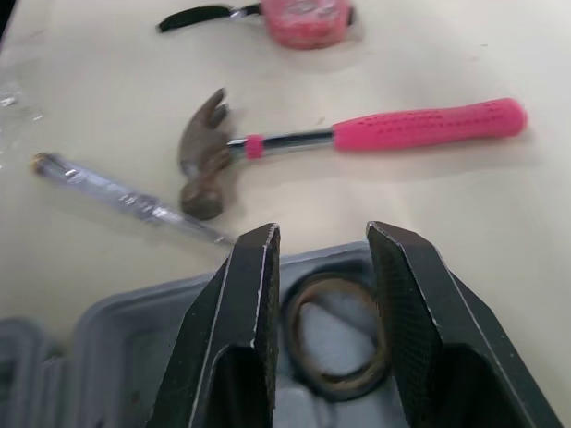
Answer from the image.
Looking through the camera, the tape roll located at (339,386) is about 12.0 cm away.
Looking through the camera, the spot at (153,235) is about 16.9 cm away.
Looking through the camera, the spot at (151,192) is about 18.3 cm away.
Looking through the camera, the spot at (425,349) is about 6.2 cm away.
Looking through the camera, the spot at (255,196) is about 18.3 cm away.
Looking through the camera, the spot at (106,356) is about 12.5 cm away.
